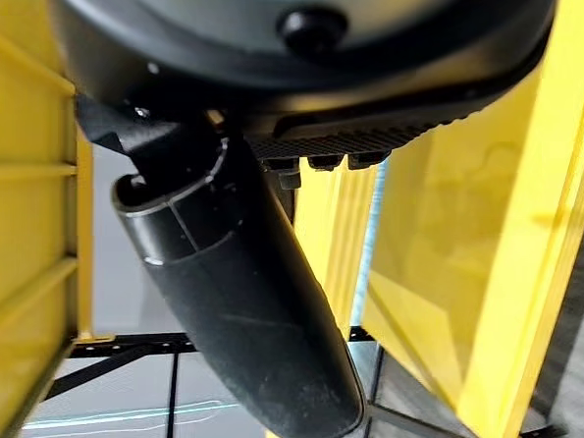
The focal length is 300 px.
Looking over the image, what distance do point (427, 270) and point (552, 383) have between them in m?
0.316

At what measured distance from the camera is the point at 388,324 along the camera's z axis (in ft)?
2.548

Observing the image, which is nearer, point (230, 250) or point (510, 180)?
point (230, 250)

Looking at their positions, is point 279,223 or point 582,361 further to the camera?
point 582,361

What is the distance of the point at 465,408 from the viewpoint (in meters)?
0.552

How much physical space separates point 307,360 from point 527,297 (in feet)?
1.758

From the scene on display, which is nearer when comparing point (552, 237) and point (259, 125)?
point (259, 125)

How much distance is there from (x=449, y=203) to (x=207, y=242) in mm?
633

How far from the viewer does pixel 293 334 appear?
0.235 ft

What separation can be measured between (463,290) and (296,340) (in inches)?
23.77

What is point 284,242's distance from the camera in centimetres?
7.0

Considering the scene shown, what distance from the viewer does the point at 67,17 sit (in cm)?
4.6

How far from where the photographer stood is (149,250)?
61 mm

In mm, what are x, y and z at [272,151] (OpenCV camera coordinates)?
(-5, -19, 82)

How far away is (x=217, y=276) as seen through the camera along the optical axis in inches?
2.51

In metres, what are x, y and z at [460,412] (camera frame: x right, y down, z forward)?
(0.327, 0.376, 0.564)

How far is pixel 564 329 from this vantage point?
1.860ft

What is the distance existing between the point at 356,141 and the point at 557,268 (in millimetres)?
518

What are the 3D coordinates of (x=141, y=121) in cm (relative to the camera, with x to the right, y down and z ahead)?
(-3.0, -1.9, 5.9)

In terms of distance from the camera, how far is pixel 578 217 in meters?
0.421

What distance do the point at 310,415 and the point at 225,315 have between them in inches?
1.64
